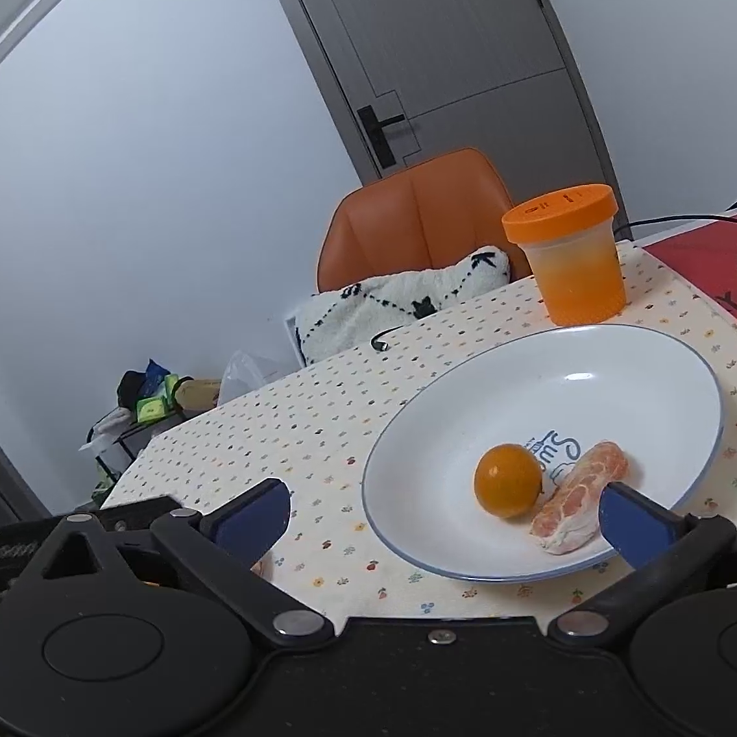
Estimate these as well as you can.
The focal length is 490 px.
For the small orange versus the white plate, closer to the camera is the small orange.
Edge to edge, the small orange spans 1.4 in.
The distance between the camera and the orange-lidded jar comes out to 14.5 in.
